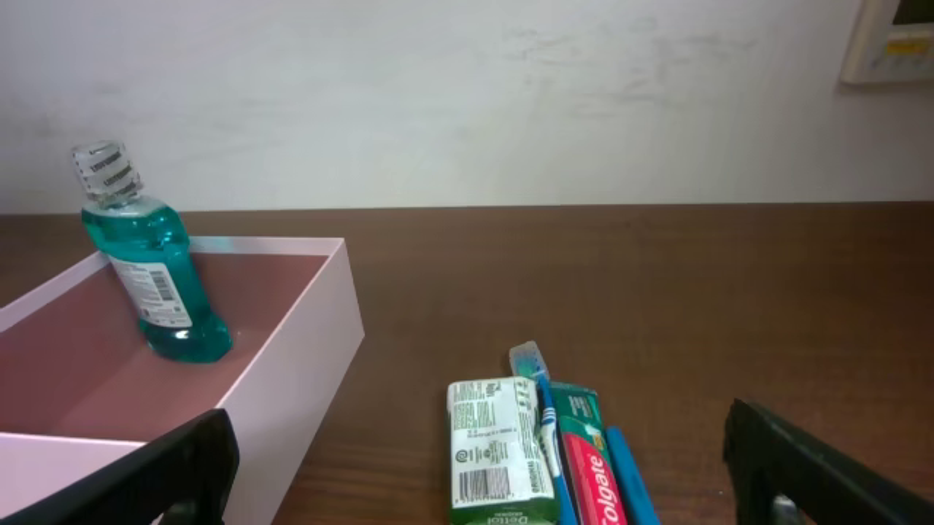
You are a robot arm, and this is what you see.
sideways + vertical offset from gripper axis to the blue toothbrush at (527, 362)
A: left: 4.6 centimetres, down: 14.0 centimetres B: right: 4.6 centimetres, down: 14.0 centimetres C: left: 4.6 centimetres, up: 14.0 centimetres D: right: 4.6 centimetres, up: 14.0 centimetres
B: right: 4.6 centimetres, down: 14.0 centimetres
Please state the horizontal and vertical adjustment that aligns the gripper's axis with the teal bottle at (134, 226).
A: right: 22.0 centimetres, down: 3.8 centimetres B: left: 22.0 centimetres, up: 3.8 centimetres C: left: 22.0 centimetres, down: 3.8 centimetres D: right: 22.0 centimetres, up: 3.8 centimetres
C: left: 22.0 centimetres, down: 3.8 centimetres
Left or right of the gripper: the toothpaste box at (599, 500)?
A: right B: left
A: right
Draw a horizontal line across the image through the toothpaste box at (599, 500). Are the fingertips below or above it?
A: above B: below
A: above
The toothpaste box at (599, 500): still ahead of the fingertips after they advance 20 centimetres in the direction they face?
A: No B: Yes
A: No
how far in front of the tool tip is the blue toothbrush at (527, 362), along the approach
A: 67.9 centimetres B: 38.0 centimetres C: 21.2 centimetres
C: 21.2 centimetres
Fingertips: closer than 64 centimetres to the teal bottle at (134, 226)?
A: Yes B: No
A: Yes
